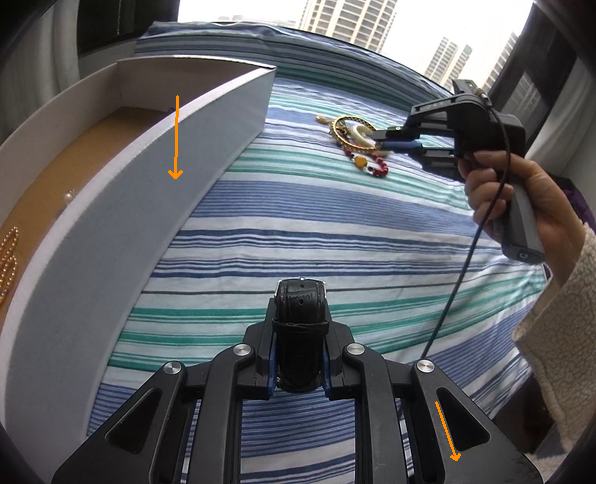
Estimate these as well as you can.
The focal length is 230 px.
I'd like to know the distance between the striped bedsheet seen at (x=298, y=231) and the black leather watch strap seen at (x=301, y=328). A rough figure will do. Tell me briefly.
Roughly 148 millimeters in a straight line.

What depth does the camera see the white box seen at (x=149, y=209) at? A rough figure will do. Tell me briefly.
I'd say 132 millimeters.

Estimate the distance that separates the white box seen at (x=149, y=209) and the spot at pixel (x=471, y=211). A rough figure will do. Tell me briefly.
Approximately 492 millimeters.

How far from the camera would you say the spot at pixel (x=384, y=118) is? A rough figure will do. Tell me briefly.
467 millimeters.

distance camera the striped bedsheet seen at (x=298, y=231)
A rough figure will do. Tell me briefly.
222 millimeters.

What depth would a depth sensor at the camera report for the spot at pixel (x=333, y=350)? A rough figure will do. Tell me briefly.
Depth: 79 millimeters.

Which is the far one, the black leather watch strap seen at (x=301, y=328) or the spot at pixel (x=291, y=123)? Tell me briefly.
The spot at pixel (x=291, y=123) is further away.

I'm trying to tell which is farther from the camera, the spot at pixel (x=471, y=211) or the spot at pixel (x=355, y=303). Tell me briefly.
The spot at pixel (x=471, y=211), it's more distant.

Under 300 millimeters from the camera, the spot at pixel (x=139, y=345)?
Yes

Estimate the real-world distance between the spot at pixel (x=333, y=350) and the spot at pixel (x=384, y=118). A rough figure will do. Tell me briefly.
561 millimeters or so.

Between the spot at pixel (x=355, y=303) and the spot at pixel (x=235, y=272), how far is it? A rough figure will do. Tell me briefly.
They're about 106 millimeters apart.

